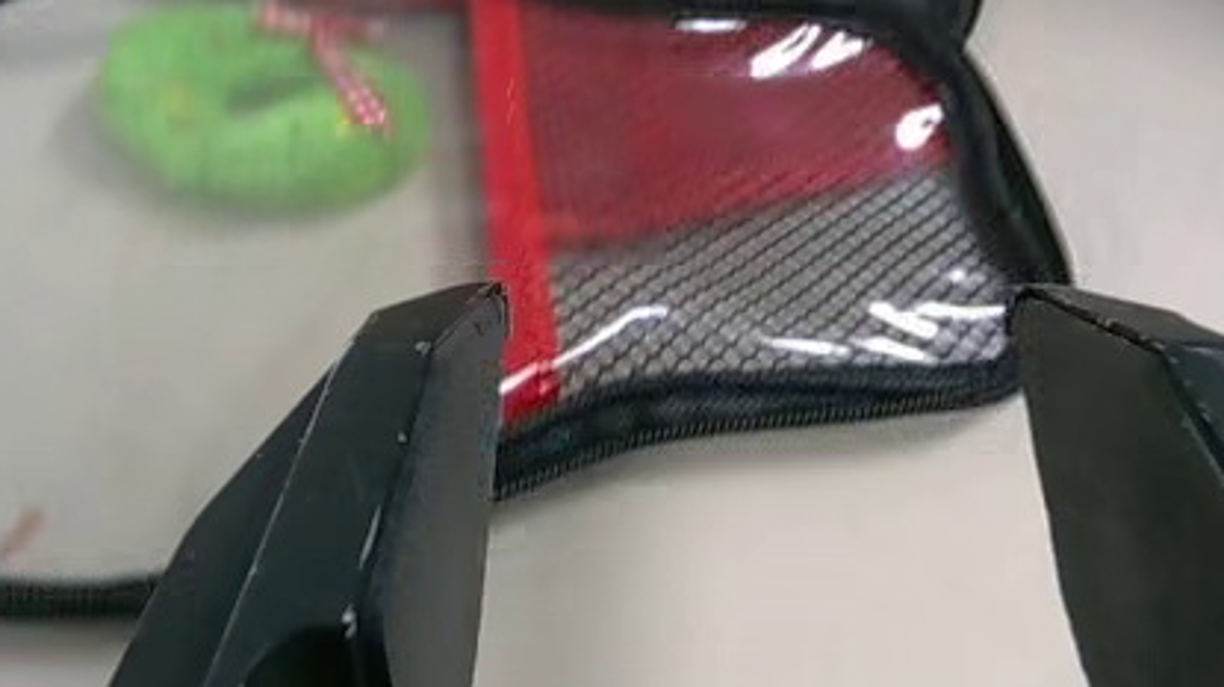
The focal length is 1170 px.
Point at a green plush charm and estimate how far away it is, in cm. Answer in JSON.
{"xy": [258, 107], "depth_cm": 25.4}
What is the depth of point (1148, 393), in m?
0.08
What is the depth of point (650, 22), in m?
0.28
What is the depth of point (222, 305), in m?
0.23
